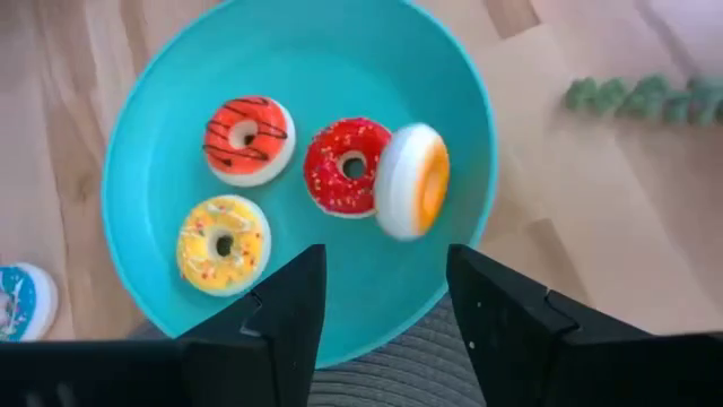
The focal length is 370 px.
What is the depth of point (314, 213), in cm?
19.1
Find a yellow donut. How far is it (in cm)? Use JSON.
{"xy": [221, 244], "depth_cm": 18.6}
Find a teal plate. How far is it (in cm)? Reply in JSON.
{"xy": [158, 68], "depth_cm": 20.3}
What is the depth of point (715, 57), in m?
0.177
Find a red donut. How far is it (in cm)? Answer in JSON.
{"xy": [343, 166], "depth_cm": 18.0}
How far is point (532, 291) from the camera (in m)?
0.076
